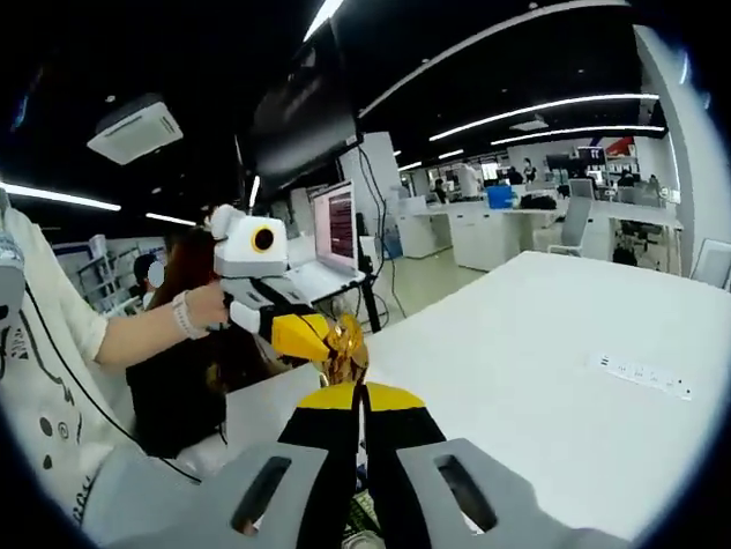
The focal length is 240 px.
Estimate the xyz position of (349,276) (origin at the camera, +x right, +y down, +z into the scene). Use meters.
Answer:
(-0.042, 0.006, 0.630)

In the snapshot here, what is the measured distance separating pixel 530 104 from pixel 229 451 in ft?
17.476

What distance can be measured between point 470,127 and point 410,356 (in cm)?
538.4

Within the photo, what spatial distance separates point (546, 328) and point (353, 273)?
48.3cm

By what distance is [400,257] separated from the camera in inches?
159.04

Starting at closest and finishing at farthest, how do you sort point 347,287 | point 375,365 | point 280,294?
point 280,294 < point 375,365 < point 347,287

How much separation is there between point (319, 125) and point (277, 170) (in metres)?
0.297

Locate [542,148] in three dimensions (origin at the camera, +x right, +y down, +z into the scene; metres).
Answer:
(3.823, -2.721, 3.717)

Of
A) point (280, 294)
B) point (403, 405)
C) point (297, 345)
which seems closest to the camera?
point (403, 405)

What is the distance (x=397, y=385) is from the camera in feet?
1.308

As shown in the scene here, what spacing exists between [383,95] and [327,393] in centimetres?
377.8

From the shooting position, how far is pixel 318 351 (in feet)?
0.540

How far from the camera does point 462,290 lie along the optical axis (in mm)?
711

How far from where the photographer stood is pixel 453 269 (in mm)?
3001

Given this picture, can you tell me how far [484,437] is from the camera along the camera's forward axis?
24.4cm

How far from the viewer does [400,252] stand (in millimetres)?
4021

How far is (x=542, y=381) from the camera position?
0.956 ft

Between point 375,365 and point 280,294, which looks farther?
point 375,365

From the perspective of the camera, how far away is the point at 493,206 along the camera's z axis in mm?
2300

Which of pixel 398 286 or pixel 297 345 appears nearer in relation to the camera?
pixel 297 345

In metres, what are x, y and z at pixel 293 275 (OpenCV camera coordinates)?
(-0.235, 0.004, 0.777)

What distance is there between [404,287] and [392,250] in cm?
131.9

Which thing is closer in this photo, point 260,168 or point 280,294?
point 280,294
